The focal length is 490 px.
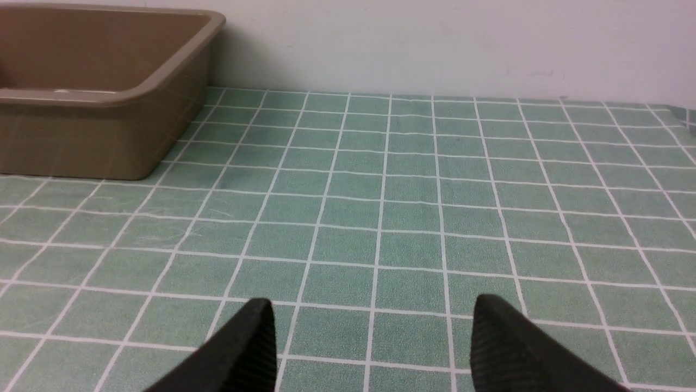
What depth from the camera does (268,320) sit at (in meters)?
0.107

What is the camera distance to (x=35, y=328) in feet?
0.972

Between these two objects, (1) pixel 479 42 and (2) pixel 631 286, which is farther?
(1) pixel 479 42

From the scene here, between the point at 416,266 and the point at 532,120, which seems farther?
the point at 532,120

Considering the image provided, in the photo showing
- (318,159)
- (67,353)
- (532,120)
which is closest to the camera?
(67,353)

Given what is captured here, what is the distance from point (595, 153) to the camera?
1.523ft

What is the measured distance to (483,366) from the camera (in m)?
0.109

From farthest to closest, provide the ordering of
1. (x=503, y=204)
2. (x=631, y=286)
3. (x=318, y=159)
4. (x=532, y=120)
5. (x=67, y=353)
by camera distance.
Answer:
1. (x=532, y=120)
2. (x=318, y=159)
3. (x=503, y=204)
4. (x=631, y=286)
5. (x=67, y=353)

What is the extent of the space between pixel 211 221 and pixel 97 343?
121 mm

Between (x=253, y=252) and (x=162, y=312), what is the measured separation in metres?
0.072

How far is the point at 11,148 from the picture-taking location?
0.402 metres

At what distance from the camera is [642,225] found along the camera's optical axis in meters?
0.380

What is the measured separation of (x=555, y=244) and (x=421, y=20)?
286 mm

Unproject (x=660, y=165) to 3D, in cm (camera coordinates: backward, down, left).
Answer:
(-44.8, -3.6, -27.2)

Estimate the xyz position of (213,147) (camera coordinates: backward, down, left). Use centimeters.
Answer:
(-47.3, -5.5, 13.9)

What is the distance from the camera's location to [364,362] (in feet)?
0.916

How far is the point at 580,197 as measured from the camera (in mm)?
408

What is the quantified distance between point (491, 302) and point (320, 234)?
265 millimetres

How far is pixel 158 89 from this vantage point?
0.367 m

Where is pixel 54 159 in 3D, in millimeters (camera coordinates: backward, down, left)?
(-409, -38, 251)

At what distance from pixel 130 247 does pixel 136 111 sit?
10.3 cm

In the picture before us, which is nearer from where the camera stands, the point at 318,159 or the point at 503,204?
the point at 503,204

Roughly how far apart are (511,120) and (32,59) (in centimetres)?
53.2
